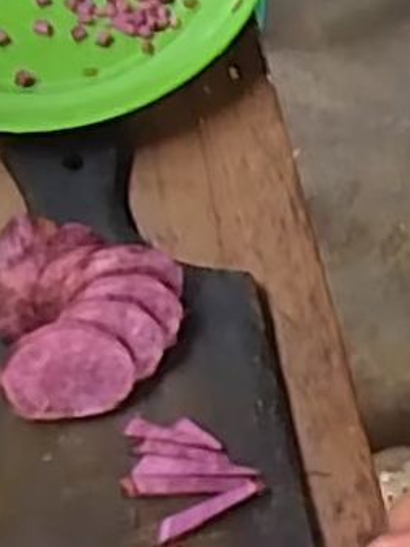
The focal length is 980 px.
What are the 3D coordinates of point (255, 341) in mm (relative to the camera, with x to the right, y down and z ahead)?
(21, 26, 399)

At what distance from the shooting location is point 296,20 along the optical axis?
1588 millimetres

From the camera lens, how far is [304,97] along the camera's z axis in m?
1.515

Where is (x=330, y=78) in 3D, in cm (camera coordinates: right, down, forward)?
(19.9, -30.9, 152.3)

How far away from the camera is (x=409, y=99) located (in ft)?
4.799

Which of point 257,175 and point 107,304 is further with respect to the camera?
point 257,175

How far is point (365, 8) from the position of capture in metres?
1.575

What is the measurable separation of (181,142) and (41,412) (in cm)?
13.7

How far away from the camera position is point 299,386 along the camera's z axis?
400 millimetres

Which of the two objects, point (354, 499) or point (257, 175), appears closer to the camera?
point (354, 499)

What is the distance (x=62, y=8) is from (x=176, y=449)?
0.228 meters

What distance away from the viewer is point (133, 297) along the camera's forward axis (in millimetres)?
380

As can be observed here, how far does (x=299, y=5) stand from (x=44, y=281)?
1.314 metres

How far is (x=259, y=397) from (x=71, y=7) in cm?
21.9

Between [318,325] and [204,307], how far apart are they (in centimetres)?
4.8

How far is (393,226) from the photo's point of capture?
1379 mm

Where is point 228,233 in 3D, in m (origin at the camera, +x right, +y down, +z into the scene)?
(0.010, -0.018, 0.425)

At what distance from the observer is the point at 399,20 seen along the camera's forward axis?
1.552 meters

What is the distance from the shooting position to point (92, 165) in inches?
17.09

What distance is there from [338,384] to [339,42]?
4.071 ft
